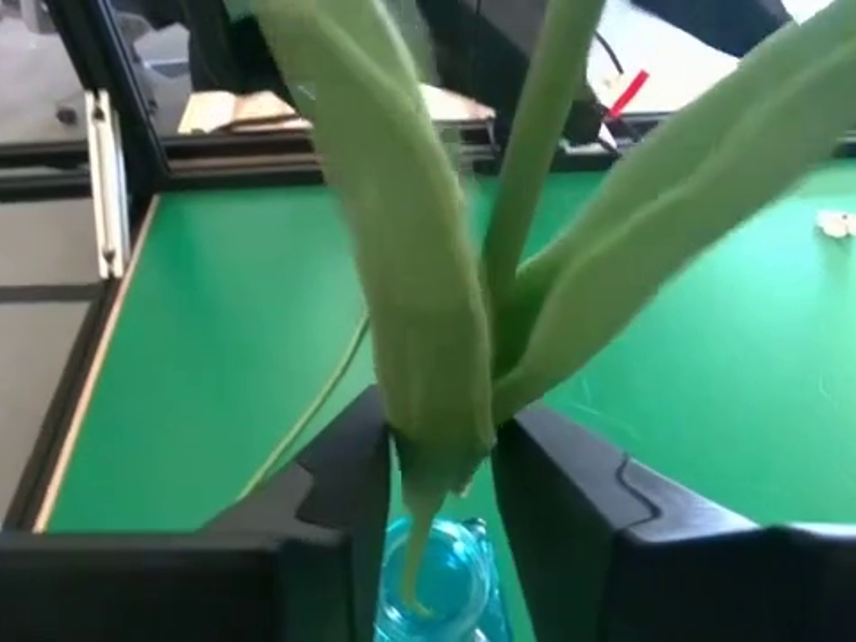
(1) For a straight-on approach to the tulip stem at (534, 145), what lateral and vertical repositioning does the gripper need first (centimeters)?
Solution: 0.7 to the right and 5.0 up
